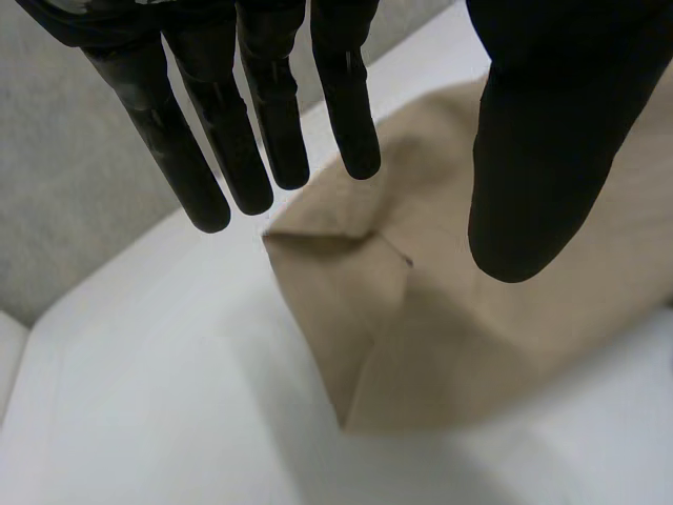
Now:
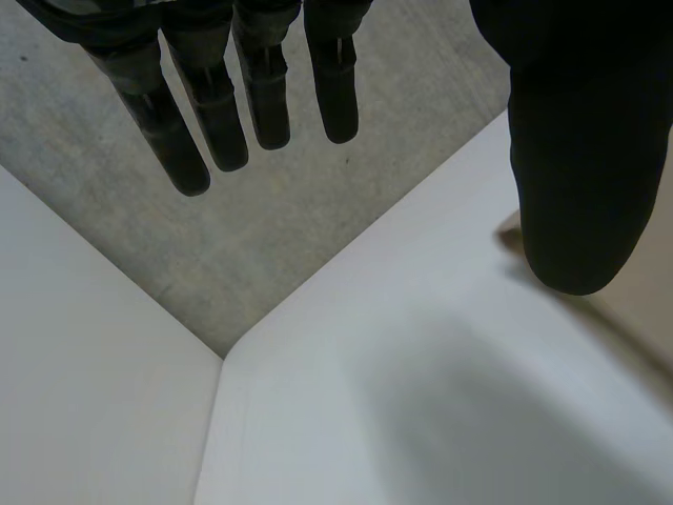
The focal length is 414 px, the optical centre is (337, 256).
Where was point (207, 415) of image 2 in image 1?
[3, 394]
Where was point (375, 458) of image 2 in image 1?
[211, 407]
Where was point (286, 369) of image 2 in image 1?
[111, 332]
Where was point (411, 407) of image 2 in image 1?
[250, 354]
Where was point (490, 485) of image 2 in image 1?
[323, 413]
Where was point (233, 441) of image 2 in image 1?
[40, 418]
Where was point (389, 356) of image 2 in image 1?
[229, 307]
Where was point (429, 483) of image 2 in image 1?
[265, 422]
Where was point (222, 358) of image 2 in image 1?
[28, 327]
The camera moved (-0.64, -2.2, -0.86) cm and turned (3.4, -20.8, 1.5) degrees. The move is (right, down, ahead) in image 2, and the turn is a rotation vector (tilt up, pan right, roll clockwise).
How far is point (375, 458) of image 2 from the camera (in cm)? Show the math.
In image 1: (211, 407)
Lens distortion: small
With the camera's turn undone = (211, 407) rotated by (-3.4, 20.8, -1.5) degrees = (368, 430)
Shift in y = 430 − 458 = -28 px
Pixels from centre = 430 − 256 = 174 px
Depth = (focal length × move down − pixels from centre × move ahead) / shift = (414 × (-2.2) − 174 × (-0.86)) / (-28) = (-910.8 − (-149.64)) / (-28) = -761.16 / (-28) = 27.2 cm
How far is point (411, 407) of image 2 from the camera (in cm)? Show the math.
In image 1: (250, 354)
Lens distortion: small
With the camera's turn undone = (250, 354) rotated by (-3.4, 20.8, -1.5) degrees = (405, 380)
Shift in y = 380 − 407 = -27 px
Pixels from centre = 380 − 256 = 124 px
Depth = (focal length × move down − pixels from centre × move ahead) / shift = (414 × (-2.2) − 124 × (-0.86)) / (-27) = (-910.8 − (-106.64)) / (-27) = -804.16 / (-27) = 29.8 cm
